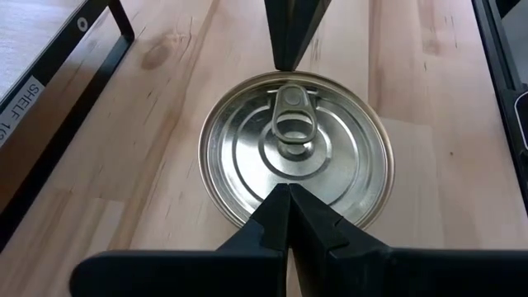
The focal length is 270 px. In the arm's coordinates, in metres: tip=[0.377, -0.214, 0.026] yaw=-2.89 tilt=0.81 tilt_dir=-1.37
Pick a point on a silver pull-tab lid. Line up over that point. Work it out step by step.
Silver pull-tab lid: pixel (293, 148)
Where the gripper would land: (281, 216)
Error right in the image ≈ 0.001 m
Error up in the image ≈ 0.021 m
Image right, in the arm's axes = (cos(yaw), sin(yaw)) = (cos(-2.89), sin(-2.89)) = (-0.969, -0.249)
Image up, in the arm's axes = (-sin(yaw), cos(yaw)) = (0.249, -0.969)
Move = error right * image right + error up * image up = 0.001 * (-0.969, -0.249) + 0.021 * (0.249, -0.969) = (0.004, -0.021) m
Target = tip + move = (0.377, -0.214) + (0.004, -0.021) = (0.381, -0.235) m
Length of the move = sqrt(0.004^2 + (-0.021)^2) = 0.021 m
Already lined up (within 0.02 m)? 0.021 >= 0.02, so no
